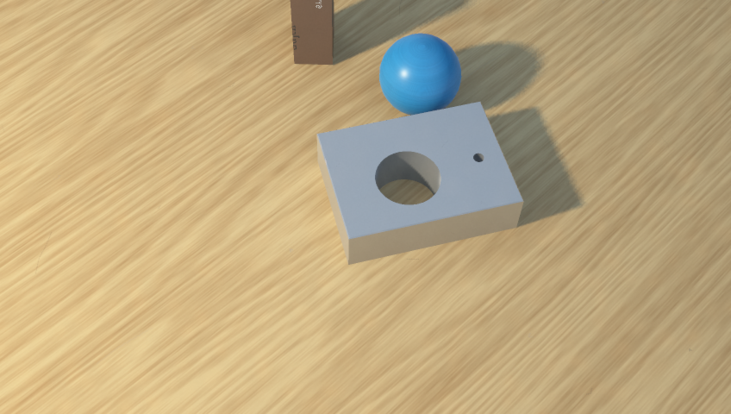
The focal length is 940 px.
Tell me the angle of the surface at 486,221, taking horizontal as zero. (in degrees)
90
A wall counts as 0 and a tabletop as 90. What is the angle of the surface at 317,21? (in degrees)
0
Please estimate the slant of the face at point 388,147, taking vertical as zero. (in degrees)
90
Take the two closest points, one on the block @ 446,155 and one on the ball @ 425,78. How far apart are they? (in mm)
5
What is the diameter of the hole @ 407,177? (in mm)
32
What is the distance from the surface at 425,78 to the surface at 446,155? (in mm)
42
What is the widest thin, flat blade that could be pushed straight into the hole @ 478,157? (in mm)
5
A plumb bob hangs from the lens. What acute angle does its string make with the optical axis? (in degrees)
34
